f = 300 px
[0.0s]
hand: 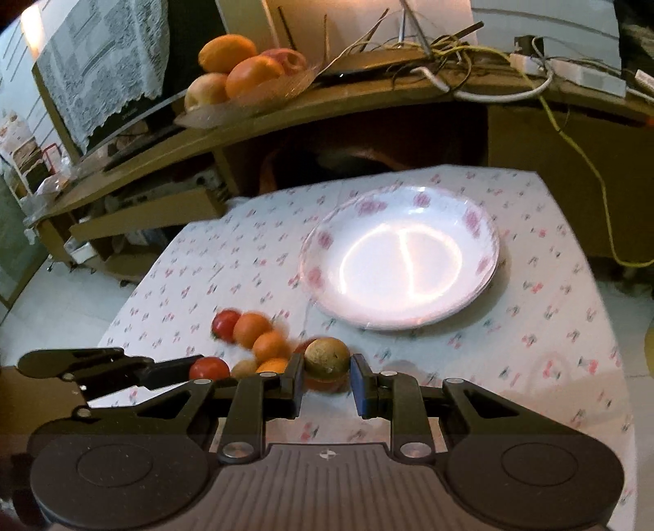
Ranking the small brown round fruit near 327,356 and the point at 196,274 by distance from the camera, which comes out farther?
point at 196,274

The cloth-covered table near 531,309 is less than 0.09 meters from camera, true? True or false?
False.

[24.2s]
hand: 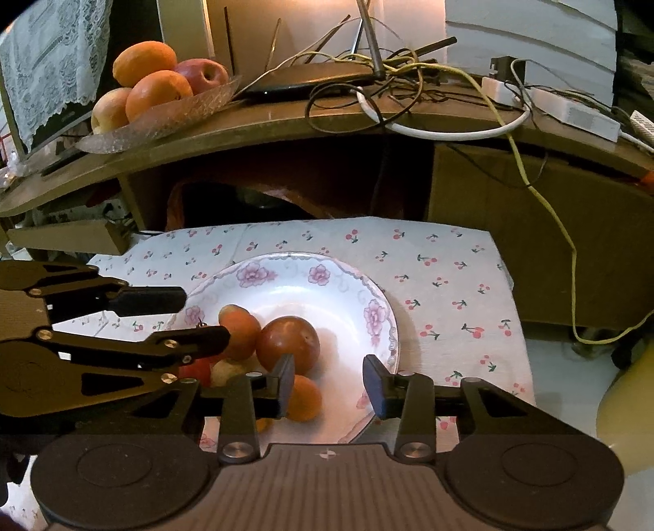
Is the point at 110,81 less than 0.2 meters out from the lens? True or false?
False.

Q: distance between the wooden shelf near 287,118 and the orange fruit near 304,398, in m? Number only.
0.240

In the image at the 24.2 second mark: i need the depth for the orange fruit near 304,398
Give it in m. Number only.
0.167

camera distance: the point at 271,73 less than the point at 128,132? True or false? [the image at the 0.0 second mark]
True.

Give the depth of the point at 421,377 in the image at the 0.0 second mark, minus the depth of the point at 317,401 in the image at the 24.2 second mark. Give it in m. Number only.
0.034

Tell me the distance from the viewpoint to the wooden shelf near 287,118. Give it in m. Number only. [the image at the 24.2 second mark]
0.252

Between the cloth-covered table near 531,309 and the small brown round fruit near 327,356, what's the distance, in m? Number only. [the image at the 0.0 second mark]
0.181

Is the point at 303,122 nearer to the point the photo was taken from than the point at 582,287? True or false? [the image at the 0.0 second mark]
False.

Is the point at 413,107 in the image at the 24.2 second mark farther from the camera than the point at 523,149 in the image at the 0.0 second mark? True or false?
False.

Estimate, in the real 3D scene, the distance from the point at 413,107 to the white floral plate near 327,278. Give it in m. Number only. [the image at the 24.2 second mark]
0.186

